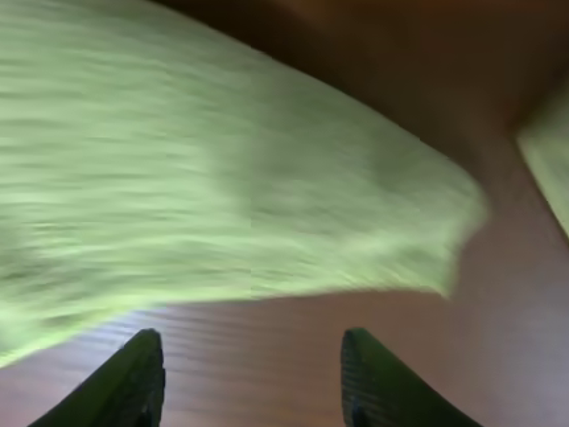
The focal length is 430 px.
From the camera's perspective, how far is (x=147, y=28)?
0.125 meters

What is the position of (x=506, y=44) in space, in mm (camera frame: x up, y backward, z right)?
(53, -138, 69)

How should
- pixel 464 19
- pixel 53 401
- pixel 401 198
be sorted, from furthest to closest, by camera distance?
pixel 53 401, pixel 401 198, pixel 464 19

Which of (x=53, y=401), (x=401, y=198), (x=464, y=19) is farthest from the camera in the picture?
(x=53, y=401)

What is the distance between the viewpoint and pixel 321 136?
143mm

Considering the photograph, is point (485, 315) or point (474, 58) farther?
point (485, 315)

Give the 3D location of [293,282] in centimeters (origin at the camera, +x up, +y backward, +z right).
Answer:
(-2.6, -16.3, 0.3)

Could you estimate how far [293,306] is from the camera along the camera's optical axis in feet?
0.549

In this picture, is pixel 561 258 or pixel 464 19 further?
pixel 561 258

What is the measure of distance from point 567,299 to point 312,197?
4.37 inches

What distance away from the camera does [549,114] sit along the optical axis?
147mm

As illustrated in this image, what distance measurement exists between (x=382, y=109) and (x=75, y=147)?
10.2 centimetres

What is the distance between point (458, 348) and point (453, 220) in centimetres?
5.8

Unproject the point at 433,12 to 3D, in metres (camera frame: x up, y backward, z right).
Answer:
(0.061, -0.132, 0.045)

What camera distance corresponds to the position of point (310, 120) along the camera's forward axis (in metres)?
0.141

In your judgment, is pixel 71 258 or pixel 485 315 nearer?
pixel 71 258

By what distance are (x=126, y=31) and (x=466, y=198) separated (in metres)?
0.127

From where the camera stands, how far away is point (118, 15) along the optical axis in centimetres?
12.3

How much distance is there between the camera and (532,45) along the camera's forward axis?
5.46 inches

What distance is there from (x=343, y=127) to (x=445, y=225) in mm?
53

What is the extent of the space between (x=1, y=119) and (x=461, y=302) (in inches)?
7.01

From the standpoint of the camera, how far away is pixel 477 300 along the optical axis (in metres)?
0.174

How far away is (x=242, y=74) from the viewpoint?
0.437 ft
